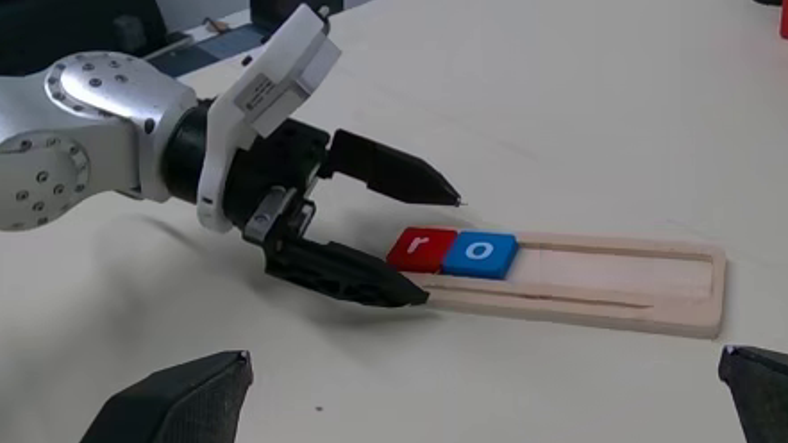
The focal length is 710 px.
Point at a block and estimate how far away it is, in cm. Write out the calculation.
Pixel: (479, 254)
Edge pixels: (448, 251), (512, 258)
Apparent size = √((512 - 448)² + (258 - 251)²) = 64 px
Actual size ≈ 3.3 cm
Depth = focal length × actual size / apparent size = 710 × 3.3 / 64 = 36.6 cm
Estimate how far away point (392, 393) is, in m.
0.314
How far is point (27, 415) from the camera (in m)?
0.341
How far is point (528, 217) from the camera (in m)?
0.400
